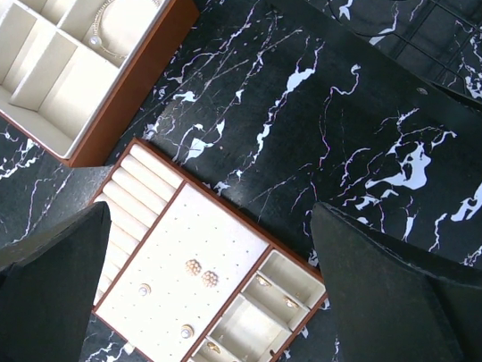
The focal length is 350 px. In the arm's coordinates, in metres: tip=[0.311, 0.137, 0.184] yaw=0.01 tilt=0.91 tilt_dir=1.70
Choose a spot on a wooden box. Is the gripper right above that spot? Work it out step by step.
Wooden box: at (12, 10)
Where the gripper would land: (241, 190)
Error right in the image ≈ -0.204 m
Error up in the image ≈ 0.166 m
Image right, in the arm's axes = (cos(yaw), sin(yaw)) = (cos(0.01), sin(0.01)) = (1.000, 0.010)
Image up, in the arm's axes = (-sin(yaw), cos(yaw)) = (-0.010, 1.000)
Move = error right × image right + error up × image up = -0.204 × (1.000, 0.010) + 0.166 × (-0.010, 1.000) = (-0.206, 0.164) m
Goal = tip + move = (0.311, 0.137) + (-0.206, 0.164) = (0.105, 0.301) m
Distance to move = √((-0.206)² + 0.164²) = 0.263 m
Lined up (within 0.02 m)? 0.263 ≥ 0.02, so no
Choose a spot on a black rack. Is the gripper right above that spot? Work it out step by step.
Black rack: at (427, 17)
Where the gripper would land: (241, 190)
Error right in the image ≈ 0.159 m
Error up in the image ≈ 0.145 m
Image right, in the arm's axes = (cos(yaw), sin(yaw)) = (cos(0.01), sin(0.01)) = (1.000, 0.010)
Image up, in the arm's axes = (-sin(yaw), cos(yaw)) = (-0.010, 1.000)
Move = error right × image right + error up × image up = 0.159 × (1.000, 0.010) + 0.145 × (-0.010, 1.000) = (0.158, 0.147) m
Goal = tip + move = (0.311, 0.137) + (0.158, 0.147) = (0.469, 0.284) m
Distance to move = √(0.158² + 0.147²) = 0.216 m
Lined up (within 0.02 m)? 0.216 ≥ 0.02, so no
